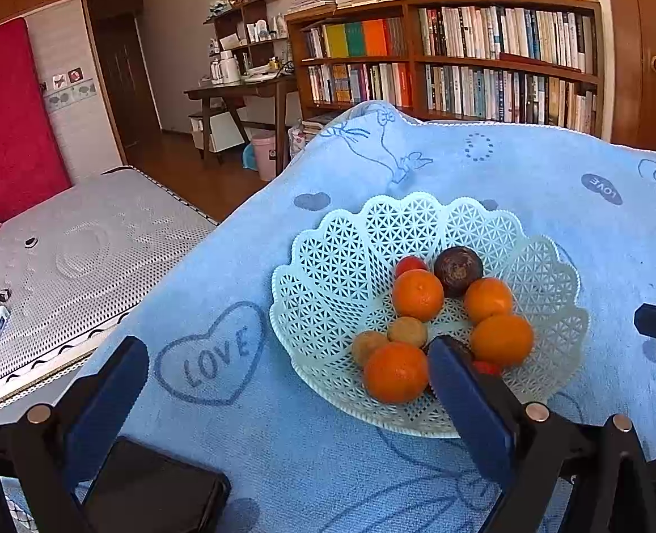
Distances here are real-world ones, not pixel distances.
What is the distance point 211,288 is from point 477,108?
4.617ft

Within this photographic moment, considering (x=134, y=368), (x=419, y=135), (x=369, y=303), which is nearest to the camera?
(x=134, y=368)

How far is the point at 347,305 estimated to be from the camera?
26.9 centimetres

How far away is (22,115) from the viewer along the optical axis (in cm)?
187.7

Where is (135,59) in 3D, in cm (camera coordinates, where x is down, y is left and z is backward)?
(-319.5, 291.2, -409.3)

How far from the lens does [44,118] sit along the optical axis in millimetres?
2041

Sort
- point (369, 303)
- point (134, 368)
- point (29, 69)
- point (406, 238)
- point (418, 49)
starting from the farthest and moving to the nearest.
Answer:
point (29, 69)
point (418, 49)
point (406, 238)
point (369, 303)
point (134, 368)

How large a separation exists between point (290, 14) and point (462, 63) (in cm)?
103.8

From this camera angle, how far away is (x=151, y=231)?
3.878ft

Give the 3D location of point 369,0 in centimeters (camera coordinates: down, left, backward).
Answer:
(-117.6, -23.0, -122.8)

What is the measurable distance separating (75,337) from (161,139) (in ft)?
13.90

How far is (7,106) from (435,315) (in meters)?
3.37

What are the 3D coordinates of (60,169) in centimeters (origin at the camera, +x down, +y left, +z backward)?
(-81.8, 231.2, -229.6)

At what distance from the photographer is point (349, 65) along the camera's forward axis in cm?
160.4

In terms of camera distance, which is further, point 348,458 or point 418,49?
point 418,49

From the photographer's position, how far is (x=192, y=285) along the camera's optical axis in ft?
0.80

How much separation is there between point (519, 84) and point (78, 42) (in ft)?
11.78

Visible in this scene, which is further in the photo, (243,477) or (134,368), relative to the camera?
(243,477)

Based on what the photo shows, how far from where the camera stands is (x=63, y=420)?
0.06 metres

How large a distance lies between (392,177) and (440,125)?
0.24 metres

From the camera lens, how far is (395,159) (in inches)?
15.77

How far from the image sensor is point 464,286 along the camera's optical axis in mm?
257

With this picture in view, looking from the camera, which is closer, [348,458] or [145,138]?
[348,458]
